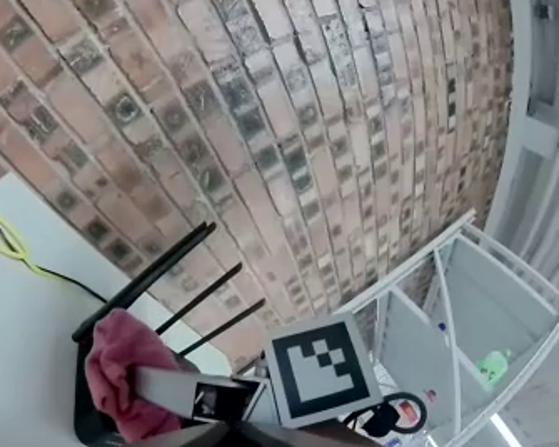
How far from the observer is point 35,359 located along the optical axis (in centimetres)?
15.6

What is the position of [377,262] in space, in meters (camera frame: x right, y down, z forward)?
(0.395, 0.143, 0.999)

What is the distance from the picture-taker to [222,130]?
1.616ft

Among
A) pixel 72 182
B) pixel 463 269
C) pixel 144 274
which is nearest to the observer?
pixel 144 274

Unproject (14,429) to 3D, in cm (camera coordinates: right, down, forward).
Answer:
(-20.9, 15.0, 8.6)

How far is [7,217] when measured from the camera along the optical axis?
0.236 meters

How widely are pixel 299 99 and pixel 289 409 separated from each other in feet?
1.848

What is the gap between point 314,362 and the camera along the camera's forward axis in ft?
0.471

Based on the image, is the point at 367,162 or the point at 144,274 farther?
the point at 367,162

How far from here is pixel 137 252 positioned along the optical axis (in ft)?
1.618

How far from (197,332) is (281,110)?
635 mm

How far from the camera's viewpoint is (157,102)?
41.0cm

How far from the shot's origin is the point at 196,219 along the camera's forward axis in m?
0.538

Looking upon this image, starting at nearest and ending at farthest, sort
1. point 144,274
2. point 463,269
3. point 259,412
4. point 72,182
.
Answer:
point 259,412 < point 144,274 < point 72,182 < point 463,269

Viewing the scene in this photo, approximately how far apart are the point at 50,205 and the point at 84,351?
307mm

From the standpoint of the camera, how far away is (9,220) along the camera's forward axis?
9.31 inches

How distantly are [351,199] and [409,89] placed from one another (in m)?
0.352

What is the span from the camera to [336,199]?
724 mm

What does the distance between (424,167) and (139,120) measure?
0.867m

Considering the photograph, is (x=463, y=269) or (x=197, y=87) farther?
(x=463, y=269)

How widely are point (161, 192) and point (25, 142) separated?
0.262 meters

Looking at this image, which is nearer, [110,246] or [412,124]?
[110,246]

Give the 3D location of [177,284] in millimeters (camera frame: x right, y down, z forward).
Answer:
(-252, 145, 580)
